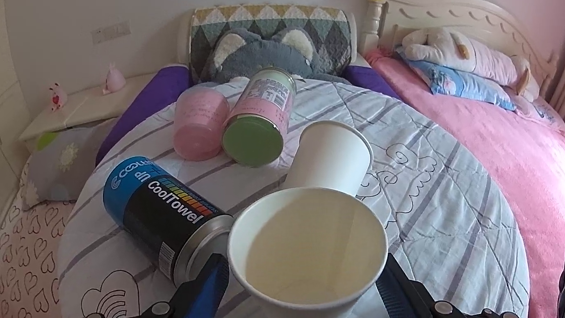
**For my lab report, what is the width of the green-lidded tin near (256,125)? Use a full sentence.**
For the green-lidded tin near (256,125), the width is 58 millimeters.

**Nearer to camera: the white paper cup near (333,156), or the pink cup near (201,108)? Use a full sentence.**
The white paper cup near (333,156) and the pink cup near (201,108) differ in depth, and the closer of them is the white paper cup.

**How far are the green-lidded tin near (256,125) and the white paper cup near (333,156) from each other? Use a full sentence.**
The 3D distance between the green-lidded tin near (256,125) and the white paper cup near (333,156) comes to 84 millimeters.

